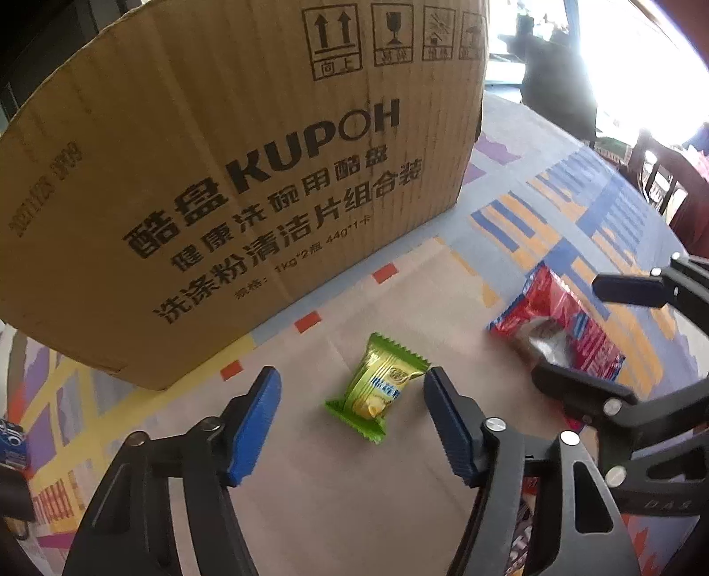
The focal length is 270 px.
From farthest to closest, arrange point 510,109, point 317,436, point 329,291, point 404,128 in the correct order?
point 510,109 → point 329,291 → point 317,436 → point 404,128

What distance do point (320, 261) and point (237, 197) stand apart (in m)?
0.06

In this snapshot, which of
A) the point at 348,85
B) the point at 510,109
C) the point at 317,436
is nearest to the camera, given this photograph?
the point at 348,85

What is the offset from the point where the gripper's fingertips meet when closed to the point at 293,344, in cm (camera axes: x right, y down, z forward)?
(-3.0, -1.3, 0.6)

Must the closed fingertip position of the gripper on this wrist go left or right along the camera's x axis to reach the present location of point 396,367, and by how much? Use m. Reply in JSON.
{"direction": "right", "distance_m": 0.020}

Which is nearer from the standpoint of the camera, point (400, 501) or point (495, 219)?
point (400, 501)

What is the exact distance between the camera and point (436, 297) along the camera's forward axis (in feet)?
0.46

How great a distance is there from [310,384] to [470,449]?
0.269ft

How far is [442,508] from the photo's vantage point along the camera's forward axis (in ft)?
0.30

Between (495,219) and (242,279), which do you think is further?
(495,219)

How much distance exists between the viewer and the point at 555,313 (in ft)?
0.37

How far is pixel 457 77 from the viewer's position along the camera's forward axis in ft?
0.26

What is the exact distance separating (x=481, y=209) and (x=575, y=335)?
10.6 centimetres

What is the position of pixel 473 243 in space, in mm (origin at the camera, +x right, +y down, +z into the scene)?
(76, -36, 154)

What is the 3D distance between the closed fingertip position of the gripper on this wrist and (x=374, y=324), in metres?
0.03

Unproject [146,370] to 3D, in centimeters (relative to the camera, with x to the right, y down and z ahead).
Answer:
(-10.4, 3.5, 10.6)

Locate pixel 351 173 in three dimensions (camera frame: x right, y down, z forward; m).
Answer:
(0.000, -0.049, 0.096)

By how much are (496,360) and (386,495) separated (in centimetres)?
8.3

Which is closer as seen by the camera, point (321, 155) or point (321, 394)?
point (321, 155)

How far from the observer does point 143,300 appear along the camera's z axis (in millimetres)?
79

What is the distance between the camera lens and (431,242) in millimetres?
157

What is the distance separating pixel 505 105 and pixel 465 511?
1.419ft

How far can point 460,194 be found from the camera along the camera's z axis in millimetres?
175

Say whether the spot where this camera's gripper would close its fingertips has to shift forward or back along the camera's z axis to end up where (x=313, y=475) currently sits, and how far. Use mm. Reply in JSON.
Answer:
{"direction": "back", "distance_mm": 25}

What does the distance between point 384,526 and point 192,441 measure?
91 mm

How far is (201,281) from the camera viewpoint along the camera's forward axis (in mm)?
92

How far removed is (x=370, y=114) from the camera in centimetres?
7.7
